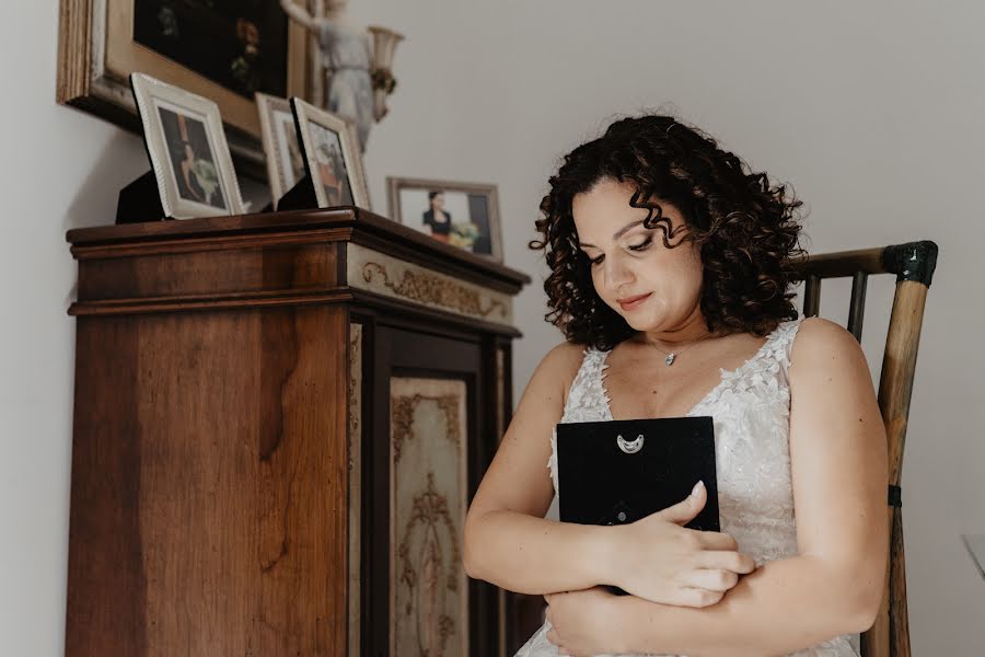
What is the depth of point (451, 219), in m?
2.25
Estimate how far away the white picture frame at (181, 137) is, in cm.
164.5
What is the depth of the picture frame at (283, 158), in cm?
187.0
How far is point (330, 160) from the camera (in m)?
1.83
